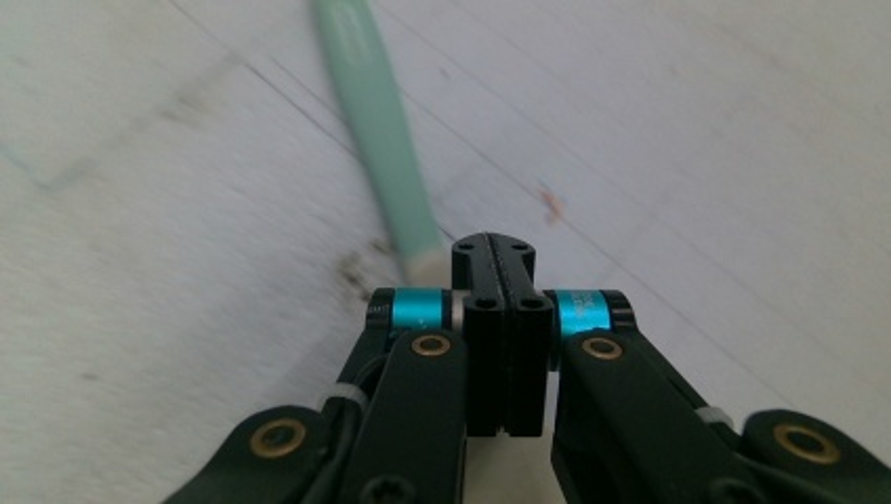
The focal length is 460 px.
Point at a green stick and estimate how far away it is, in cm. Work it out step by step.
Location: (381, 135)
Edges: (358, 149), (411, 133)
Size in the image = √((411 - 358)² + (149 - 133)²) = 55 px
Physical size ≈ 1.6 cm
Distance = focal length · physical size / size in the image = 460 · 1.6 / 55 = 13.4 cm
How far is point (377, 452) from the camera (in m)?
0.050
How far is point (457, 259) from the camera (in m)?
0.095
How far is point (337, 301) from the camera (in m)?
0.115
